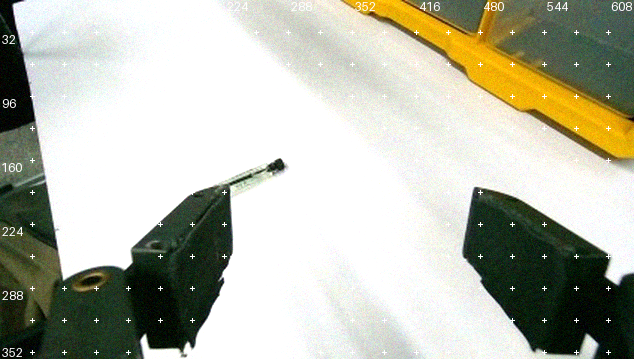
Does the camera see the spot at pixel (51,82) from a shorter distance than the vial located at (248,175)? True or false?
False.
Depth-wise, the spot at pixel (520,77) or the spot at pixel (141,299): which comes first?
spot at pixel (141,299)
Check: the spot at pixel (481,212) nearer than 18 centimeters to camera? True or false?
True.
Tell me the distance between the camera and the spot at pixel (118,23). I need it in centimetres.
39.1
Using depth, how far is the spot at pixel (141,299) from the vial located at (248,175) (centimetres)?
16.9
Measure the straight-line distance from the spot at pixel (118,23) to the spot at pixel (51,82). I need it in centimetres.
11.4
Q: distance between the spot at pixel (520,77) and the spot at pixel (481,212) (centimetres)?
19.9
